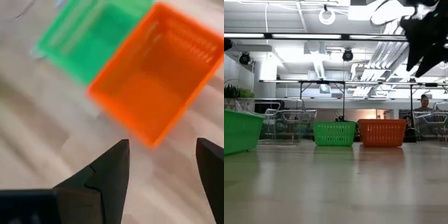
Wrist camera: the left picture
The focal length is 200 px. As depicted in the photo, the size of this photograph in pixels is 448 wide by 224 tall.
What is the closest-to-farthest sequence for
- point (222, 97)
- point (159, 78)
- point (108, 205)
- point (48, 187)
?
point (108, 205) < point (222, 97) < point (159, 78) < point (48, 187)

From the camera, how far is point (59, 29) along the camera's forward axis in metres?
0.34

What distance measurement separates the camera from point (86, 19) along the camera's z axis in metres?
0.35

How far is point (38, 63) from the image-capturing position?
1.280ft

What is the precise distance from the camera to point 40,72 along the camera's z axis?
15.16 inches

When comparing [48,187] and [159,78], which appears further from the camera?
[48,187]

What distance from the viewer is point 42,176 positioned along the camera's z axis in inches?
13.46

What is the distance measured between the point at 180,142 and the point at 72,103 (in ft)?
0.61

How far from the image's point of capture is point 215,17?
0.952 ft

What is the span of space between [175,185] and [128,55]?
7.64 inches

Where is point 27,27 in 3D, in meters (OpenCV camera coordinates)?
(-0.158, -0.161, 0.416)

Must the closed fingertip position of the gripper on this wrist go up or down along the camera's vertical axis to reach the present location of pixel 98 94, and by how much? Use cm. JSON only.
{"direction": "up", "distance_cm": 4.3}

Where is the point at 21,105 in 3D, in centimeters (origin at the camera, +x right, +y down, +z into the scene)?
(-15.7, -1.2, 38.5)

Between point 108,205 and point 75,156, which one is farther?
point 75,156

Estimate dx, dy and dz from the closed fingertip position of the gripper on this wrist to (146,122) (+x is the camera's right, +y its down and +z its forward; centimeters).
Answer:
(2.3, -0.3, 19.1)

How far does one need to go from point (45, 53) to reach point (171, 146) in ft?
0.74

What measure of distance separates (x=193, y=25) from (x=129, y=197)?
25.0 centimetres

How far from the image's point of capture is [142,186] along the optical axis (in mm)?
285

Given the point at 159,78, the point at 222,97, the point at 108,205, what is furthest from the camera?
the point at 159,78

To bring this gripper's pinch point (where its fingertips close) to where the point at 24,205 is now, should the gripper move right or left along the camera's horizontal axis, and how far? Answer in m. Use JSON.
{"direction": "left", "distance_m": 0.044}

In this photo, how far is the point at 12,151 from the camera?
0.37 meters

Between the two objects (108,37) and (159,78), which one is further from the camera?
(108,37)

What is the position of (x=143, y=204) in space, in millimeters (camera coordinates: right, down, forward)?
(44, 130, 280)

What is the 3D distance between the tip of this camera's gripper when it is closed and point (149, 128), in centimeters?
19.0

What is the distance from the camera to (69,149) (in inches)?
13.22

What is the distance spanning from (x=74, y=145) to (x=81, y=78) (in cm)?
11.0

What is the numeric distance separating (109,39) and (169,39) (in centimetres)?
10.0
